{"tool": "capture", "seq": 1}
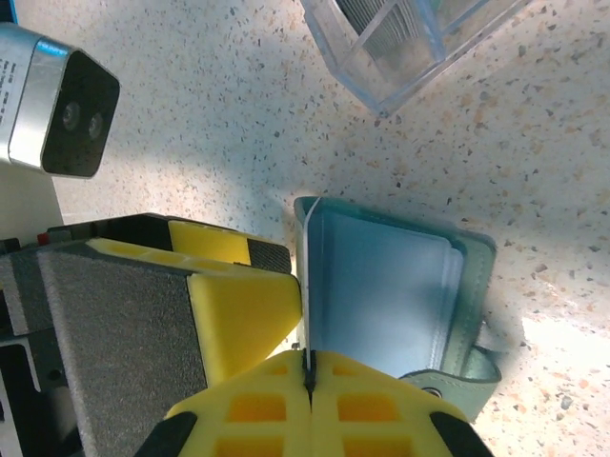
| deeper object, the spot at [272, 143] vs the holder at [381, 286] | spot at [272, 143] |
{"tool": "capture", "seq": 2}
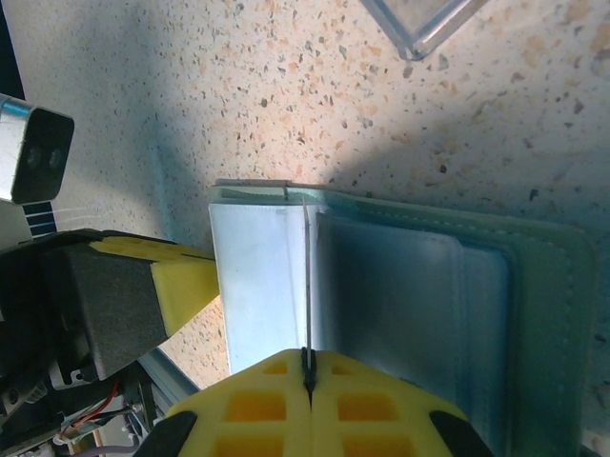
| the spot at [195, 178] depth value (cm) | 19.8 |
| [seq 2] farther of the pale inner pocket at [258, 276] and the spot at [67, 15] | spot at [67, 15] |
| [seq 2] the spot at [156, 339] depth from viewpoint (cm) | 16.6 |
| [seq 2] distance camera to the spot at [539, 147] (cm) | 7.9 |
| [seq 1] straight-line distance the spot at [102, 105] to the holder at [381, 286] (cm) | 13.4 |
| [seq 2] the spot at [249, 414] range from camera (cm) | 7.0 |
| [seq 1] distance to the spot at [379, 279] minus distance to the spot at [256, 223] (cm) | -6.6 |
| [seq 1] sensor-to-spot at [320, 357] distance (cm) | 8.4 |
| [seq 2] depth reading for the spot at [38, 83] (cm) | 44.0 |
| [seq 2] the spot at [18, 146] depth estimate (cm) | 14.9 |
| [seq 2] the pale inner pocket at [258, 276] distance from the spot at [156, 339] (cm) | 5.7 |
